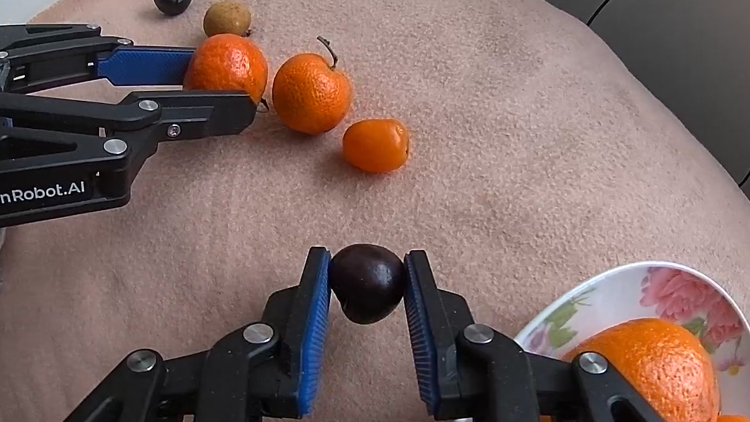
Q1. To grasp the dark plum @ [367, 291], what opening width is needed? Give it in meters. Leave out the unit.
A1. 0.023

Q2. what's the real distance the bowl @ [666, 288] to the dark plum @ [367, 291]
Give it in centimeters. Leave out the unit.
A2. 12.4

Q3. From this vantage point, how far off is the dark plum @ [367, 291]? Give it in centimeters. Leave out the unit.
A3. 10.9

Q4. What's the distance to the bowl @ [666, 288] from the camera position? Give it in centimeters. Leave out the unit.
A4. 11.4

